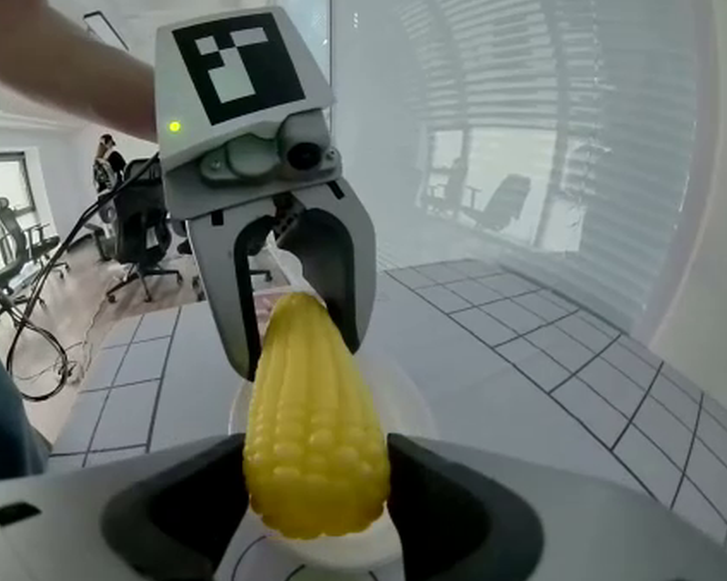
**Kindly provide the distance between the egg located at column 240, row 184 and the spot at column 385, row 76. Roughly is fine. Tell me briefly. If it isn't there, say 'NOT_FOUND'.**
NOT_FOUND

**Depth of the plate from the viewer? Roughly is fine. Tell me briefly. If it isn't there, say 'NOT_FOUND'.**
Approximately 18 centimetres.

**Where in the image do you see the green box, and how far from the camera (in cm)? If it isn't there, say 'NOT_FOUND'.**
NOT_FOUND

